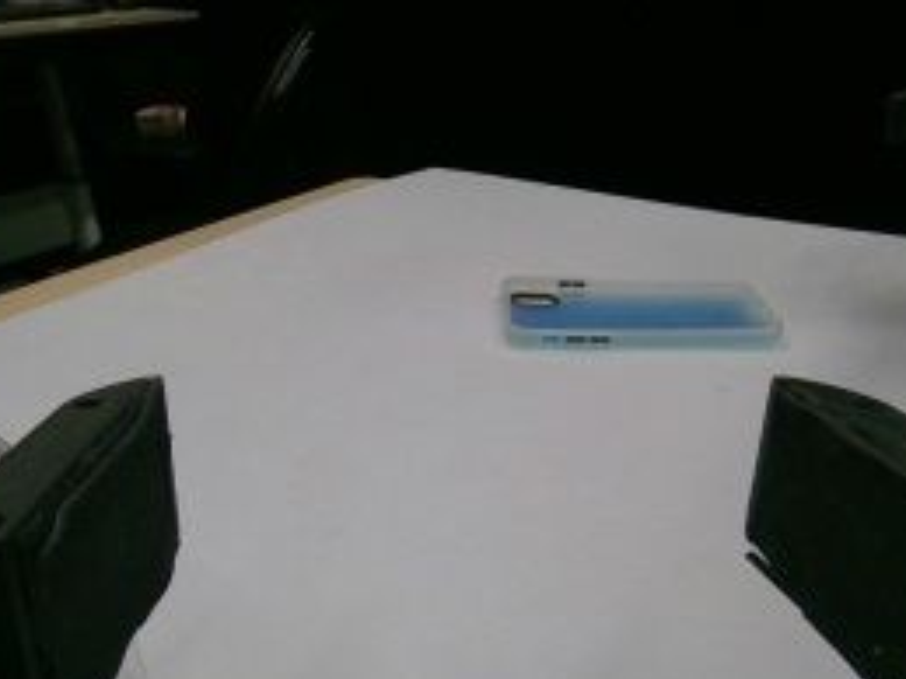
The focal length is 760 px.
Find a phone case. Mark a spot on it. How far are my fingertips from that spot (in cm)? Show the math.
Where the fingertips would meet: pixel (479, 433), depth ≈ 11.2 cm
Phone case: pixel (641, 313), depth ≈ 43.3 cm
Forward = object depth - fingertip depth = 43.3 - 11.2 = 32.1 cm
Right of the fingertips ≈ 12.1 cm
Down from the fingertips ≈ -6.3 cm
Straight-line distance = sqrt(forward^2 + right^2 + down^2) = sqrt(32.1^2 + 12.1^2 + (-6.3)^2) = 34.9 cm
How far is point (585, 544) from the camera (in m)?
0.275
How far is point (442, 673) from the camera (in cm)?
22.7
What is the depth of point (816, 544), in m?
0.089
